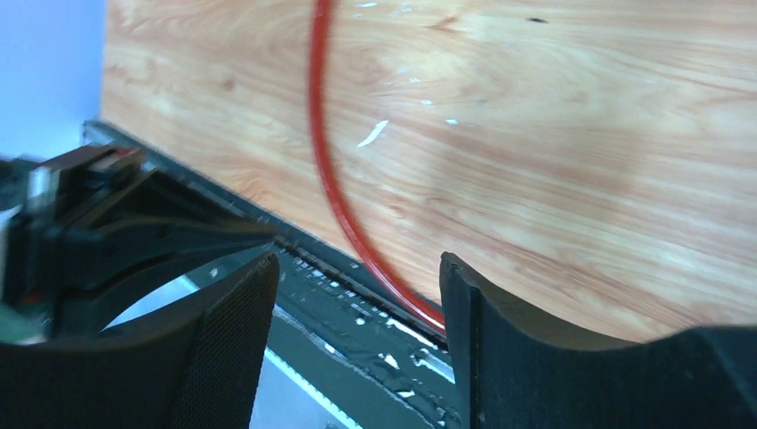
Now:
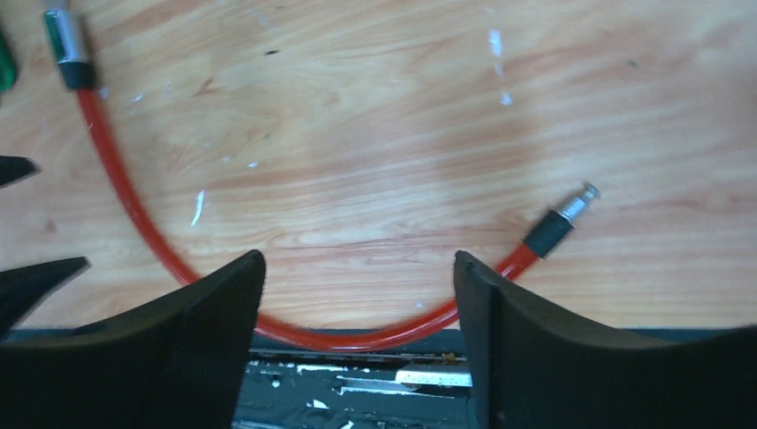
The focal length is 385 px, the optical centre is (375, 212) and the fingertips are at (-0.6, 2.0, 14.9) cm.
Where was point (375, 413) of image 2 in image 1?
[440, 398]
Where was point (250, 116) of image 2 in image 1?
[476, 73]
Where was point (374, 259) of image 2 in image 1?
[526, 270]
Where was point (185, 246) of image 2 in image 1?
[342, 161]
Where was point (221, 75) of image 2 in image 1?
[468, 19]
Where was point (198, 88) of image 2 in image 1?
[436, 21]
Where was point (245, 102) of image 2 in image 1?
[478, 57]
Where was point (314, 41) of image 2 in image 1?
[595, 29]
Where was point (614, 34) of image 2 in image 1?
out of view
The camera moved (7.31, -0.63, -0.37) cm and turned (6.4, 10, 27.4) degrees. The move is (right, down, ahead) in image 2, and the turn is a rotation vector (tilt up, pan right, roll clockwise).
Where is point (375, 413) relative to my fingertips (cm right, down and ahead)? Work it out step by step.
Same point in image 1: (440, 398)
Lens distortion: small
Corrected for the turn = (440, 398) rotated by (-6.4, -10, -27.4) degrees = (466, 408)
Shift in x = 466 - 375 = 91 px
Pixels from centre = 466 - 375 = 91 px
Depth = (focal length × move right - pixels from centre × move ahead) / shift = (385 × 7.31 - 91 × (-0.37)) / 91 = (2814.35 - (-33.67)) / 91 = 2848.02 / 91 = 31.3 cm
Right of the camera = (x - centre x) × depth / focal length = (375 - 375) × 31.3 / 385 = 0.0 cm
Down from the camera = (y - centre y) × depth / focal length = (413 - 212) × 31.3 / 385 = 16.3 cm
Offset = (right, down, depth) - fingertips = (0.0, 16.3, 31.3) - (-0.6, 2.0, 14.9) = (0.6, 14.3, 16.4) cm
Is that point where the fingertips would close? no
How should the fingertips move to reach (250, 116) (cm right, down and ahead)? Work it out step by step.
Same point in image 1: (476, 73)
Lens distortion: small
Corrected for the turn = (476, 73) rotated by (-6.4, -10, -27.4) degrees = (346, 107)
Shift in x = 346 - 250 = 96 px
Pixels from centre = 346 - 375 = -29 px
Depth = (focal length × move right - pixels from centre × move ahead) / shift = (385 × 7.31 - (-29) × (-0.37)) / 96 = (2814.35 - 10.73) / 96 = 2803.62 / 96 = 29.2 cm
Right of the camera = (x - centre x) × depth / focal length = (250 - 375) × 29.2 / 385 = -9.5 cm
Down from the camera = (y - centre y) × depth / focal length = (116 - 212) × 29.2 / 385 = -7.3 cm
Offset = (right, down, depth) - fingertips = (-9.5, -7.3, 29.2) - (-0.6, 2.0, 14.9) = (-8.9, -9.3, 14.3) cm
Is that point where the fingertips would close? no
